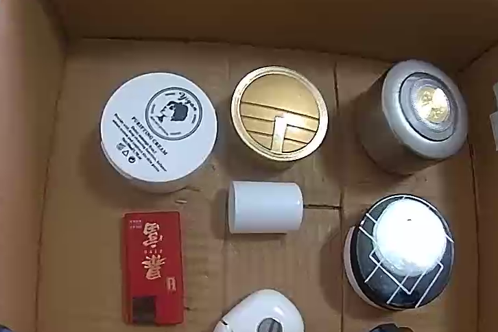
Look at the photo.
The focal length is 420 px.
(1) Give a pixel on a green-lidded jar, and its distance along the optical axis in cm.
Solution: I don't see any green-lidded jar in this image.
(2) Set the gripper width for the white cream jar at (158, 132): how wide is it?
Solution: Roughly 6.8 centimeters.
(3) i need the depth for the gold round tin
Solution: Roughly 25.7 centimeters.
